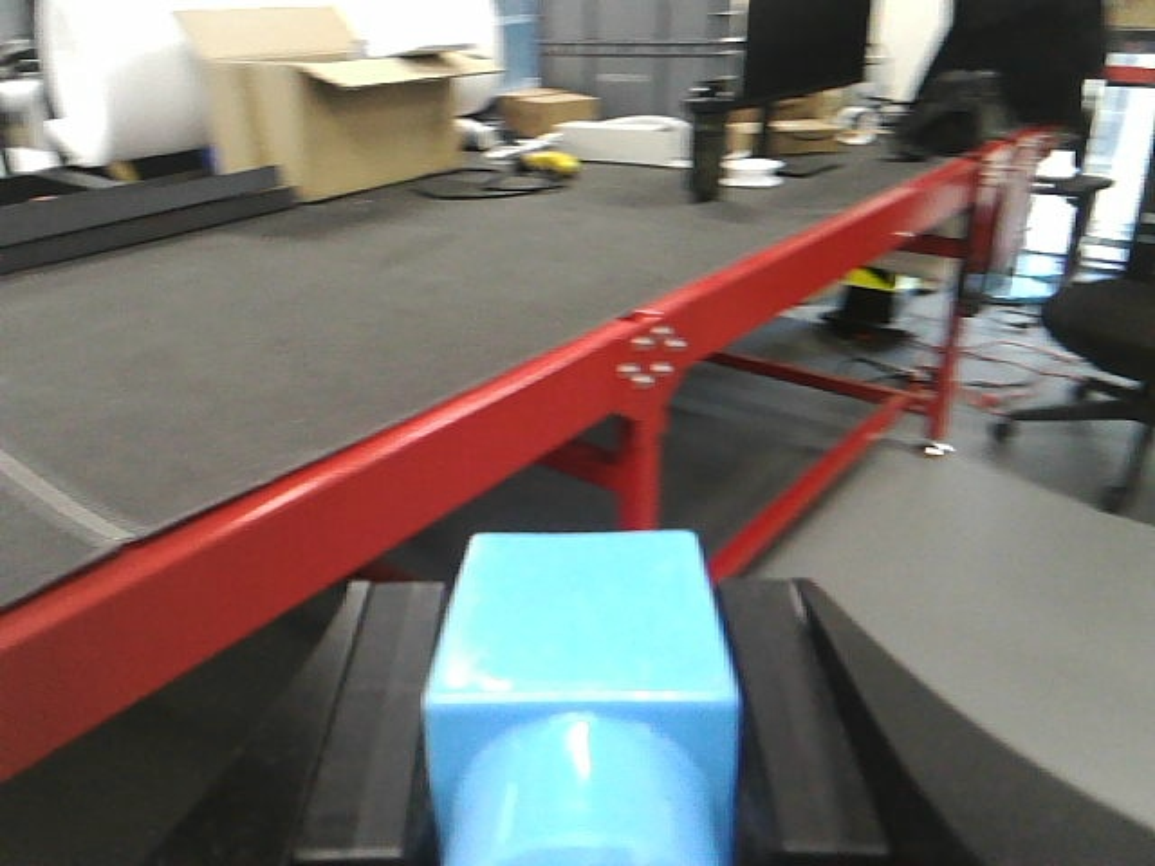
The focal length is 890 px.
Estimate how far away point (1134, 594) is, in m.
2.190
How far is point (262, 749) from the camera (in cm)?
8.9
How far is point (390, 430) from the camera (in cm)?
78.8
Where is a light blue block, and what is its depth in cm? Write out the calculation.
Location: (582, 668)
Endpoints: (423, 698), (740, 698)
Size in the image = 740 - 423 = 317 px
Actual size ≈ 3.2 cm
Depth = focal length * actual size / size in the image = 890 * 3.2 / 317 = 9.0 cm
